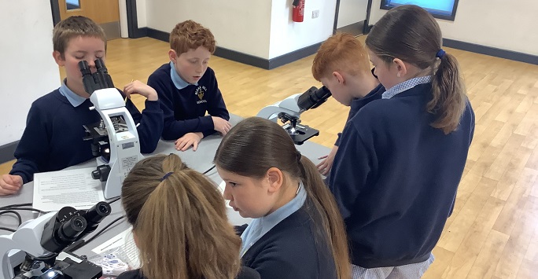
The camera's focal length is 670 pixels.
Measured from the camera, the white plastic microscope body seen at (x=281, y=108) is 221 centimetres away.
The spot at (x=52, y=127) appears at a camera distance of 203 centimetres.
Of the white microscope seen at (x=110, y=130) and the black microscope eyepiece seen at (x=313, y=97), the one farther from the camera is the black microscope eyepiece.
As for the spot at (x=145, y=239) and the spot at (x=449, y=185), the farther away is the spot at (x=449, y=185).
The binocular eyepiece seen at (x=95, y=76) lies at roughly 193 centimetres from the camera.
